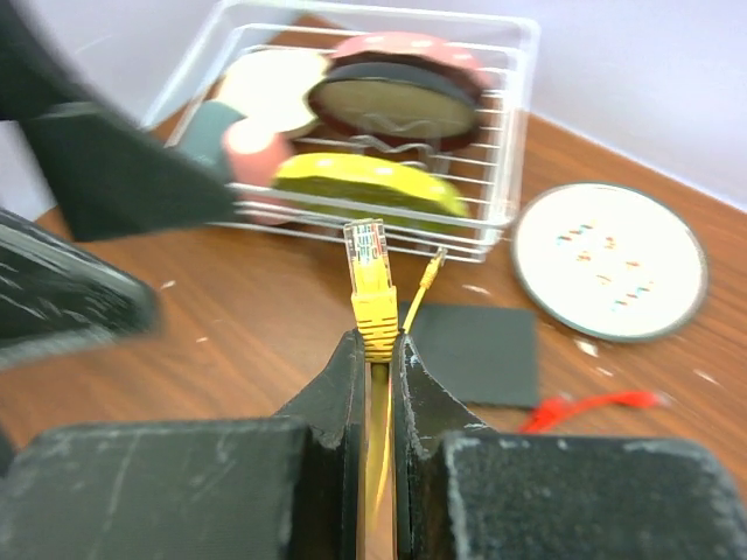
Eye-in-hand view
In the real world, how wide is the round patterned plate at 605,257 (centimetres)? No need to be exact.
~20 cm

